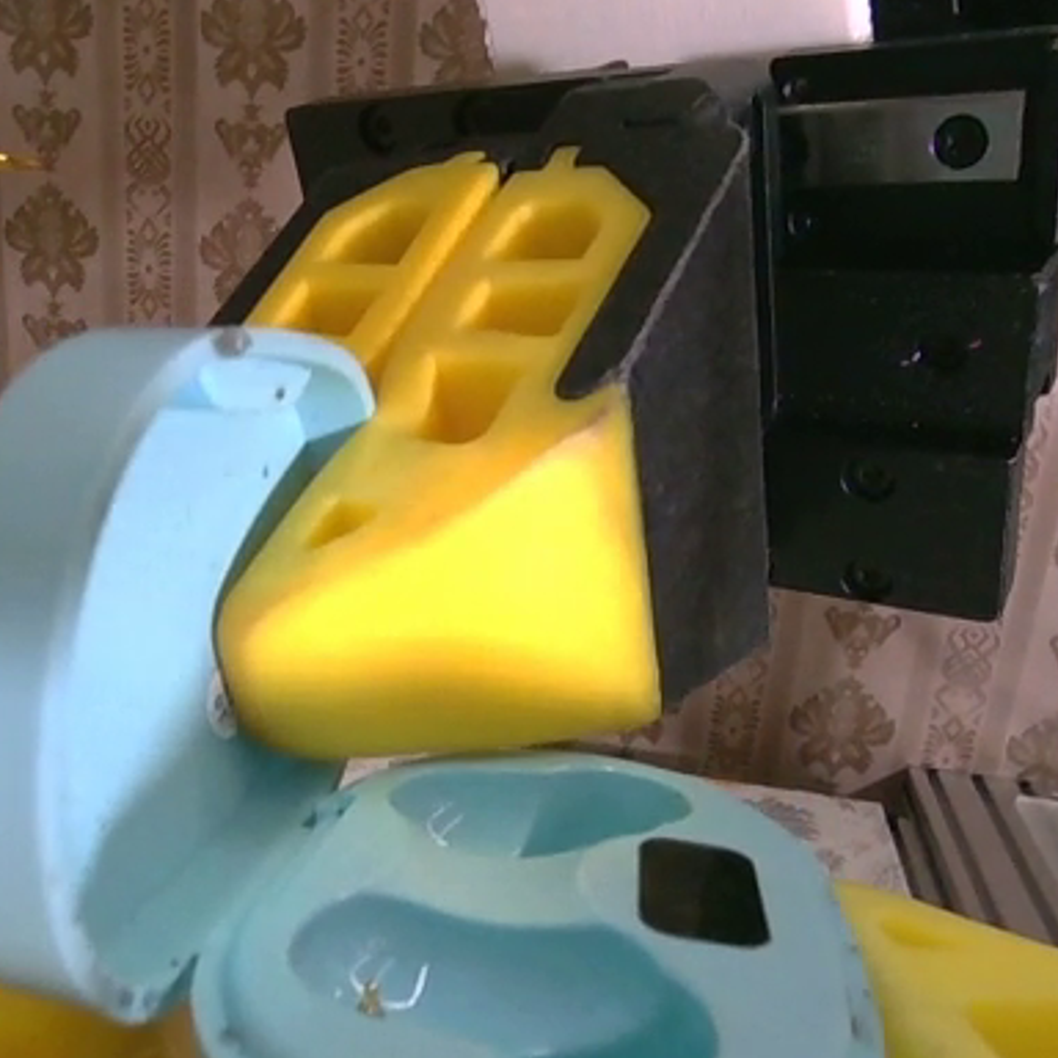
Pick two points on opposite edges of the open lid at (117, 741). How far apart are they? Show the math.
Physical size ~ 4.5 cm
Edge pixels: (95, 1007), (151, 332)
Size in the image = sqrt((151 - 95)**2 + (1007 - 332)**2) = 677 px
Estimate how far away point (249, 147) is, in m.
0.68
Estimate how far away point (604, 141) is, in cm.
11.3
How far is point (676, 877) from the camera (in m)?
0.07
